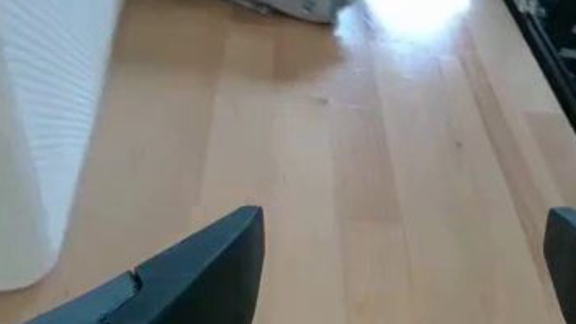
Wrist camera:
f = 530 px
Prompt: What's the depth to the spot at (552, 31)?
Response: about 754mm

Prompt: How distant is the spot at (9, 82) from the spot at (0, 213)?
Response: about 85mm

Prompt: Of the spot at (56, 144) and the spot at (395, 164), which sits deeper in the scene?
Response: the spot at (395, 164)

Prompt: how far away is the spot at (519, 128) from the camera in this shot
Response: about 477mm

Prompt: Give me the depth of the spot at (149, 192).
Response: about 374mm

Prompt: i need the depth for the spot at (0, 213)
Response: about 268mm

